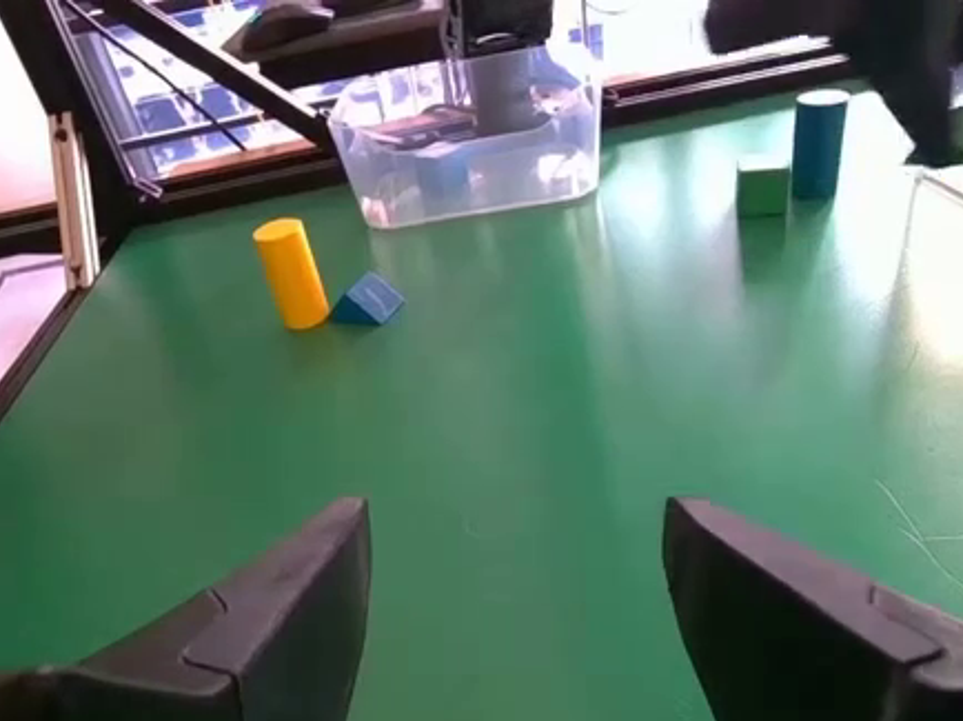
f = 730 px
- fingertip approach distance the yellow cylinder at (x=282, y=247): 330 millimeters.
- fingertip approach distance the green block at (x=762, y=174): 390 millimeters.
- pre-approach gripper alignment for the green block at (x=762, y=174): Right by 181 millimeters / up by 30 millimeters.
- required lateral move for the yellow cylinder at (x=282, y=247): Left.
